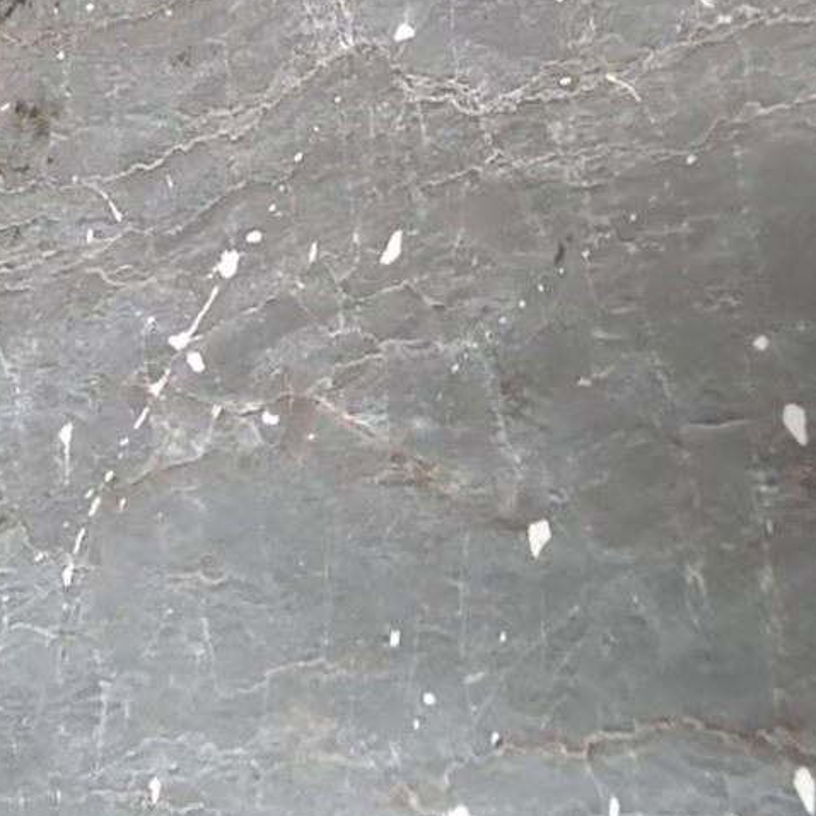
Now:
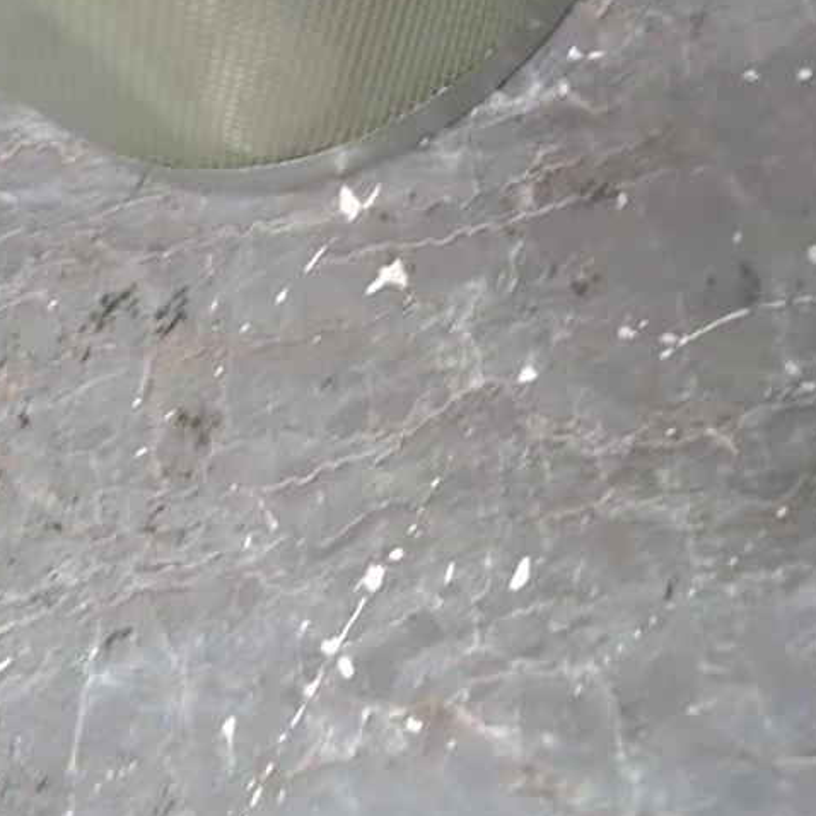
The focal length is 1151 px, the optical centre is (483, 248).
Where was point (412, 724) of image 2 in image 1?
[268, 418]
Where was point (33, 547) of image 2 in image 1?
out of view
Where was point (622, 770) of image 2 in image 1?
[502, 452]
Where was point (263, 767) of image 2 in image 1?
[103, 474]
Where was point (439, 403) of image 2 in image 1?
[304, 71]
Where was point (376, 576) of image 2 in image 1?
[231, 262]
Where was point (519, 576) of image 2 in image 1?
[391, 250]
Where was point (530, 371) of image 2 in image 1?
[406, 28]
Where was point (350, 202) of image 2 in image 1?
out of view
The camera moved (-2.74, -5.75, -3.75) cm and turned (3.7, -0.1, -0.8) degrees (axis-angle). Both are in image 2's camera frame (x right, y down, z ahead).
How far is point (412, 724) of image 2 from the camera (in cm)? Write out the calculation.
In image 1: (268, 418)
Lens distortion: small, but non-square pixels can throw off triangulation
Depth ≈ 26.7 cm
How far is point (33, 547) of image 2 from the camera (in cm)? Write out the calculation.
In image 1: out of view, so can't triangulate
Depth ≈ 30.7 cm
